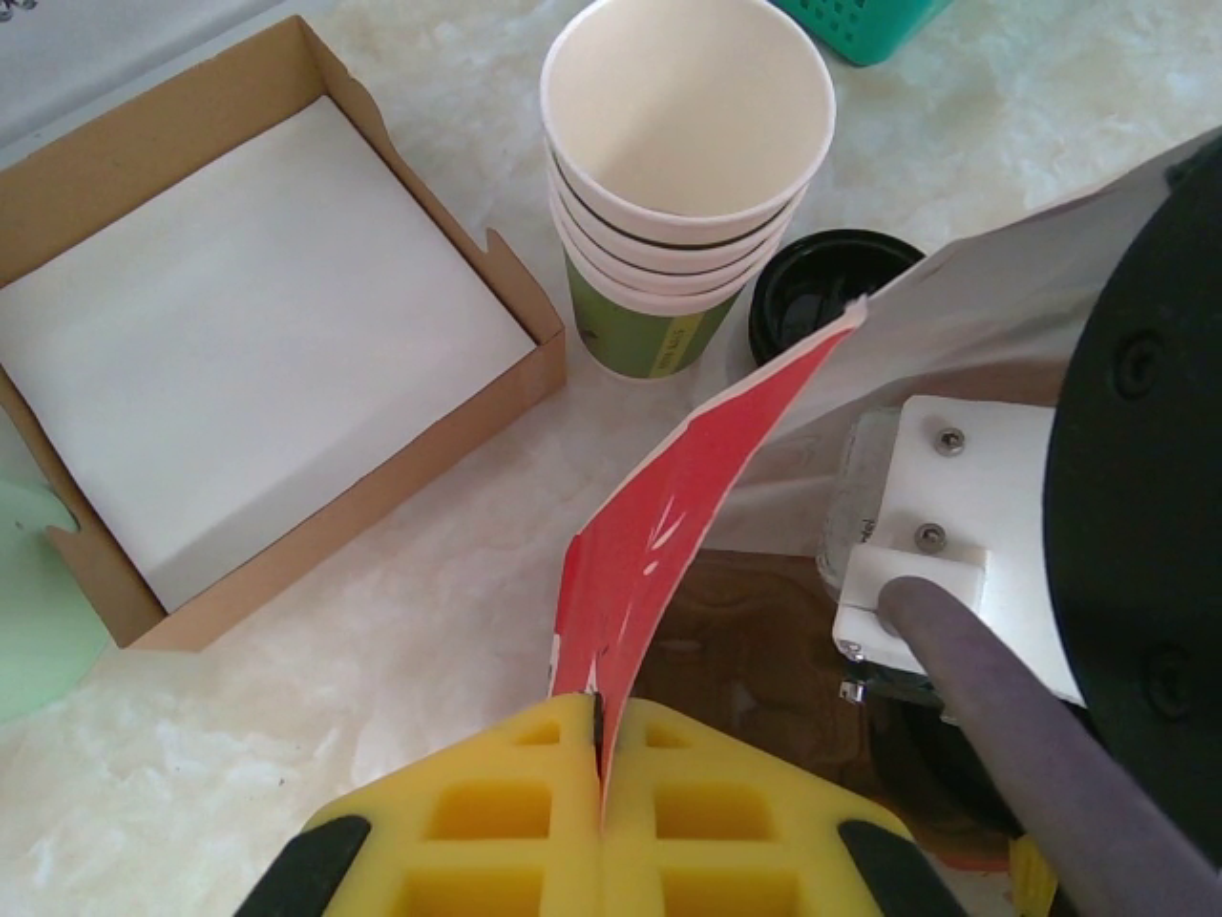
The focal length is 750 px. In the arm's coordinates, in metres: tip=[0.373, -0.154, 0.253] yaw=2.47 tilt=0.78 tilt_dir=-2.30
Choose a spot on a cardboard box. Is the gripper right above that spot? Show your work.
Cardboard box: at (86, 180)
Where the gripper would land: (575, 721)
Gap right in the picture ~ -0.231 m
Gap up in the picture ~ 0.236 m
Picture right, in the arm's axes = (cos(yaw), sin(yaw)) = (cos(2.47), sin(2.47)) = (-0.783, 0.622)
Picture up, in the arm's axes = (-sin(yaw), cos(yaw)) = (-0.622, -0.783)
Move = gap right * picture right + gap up * picture up = -0.231 * (-0.783, 0.622) + 0.236 * (-0.622, -0.783) = (0.034, -0.328) m
New position = tip + move = (0.373, -0.154) + (0.034, -0.328) = (0.407, -0.482) m
Length of the move = sqrt(0.034**2 + (-0.328)**2) = 0.330 m
Lined up (within 0.02 m)? 0.330 >= 0.02, so no
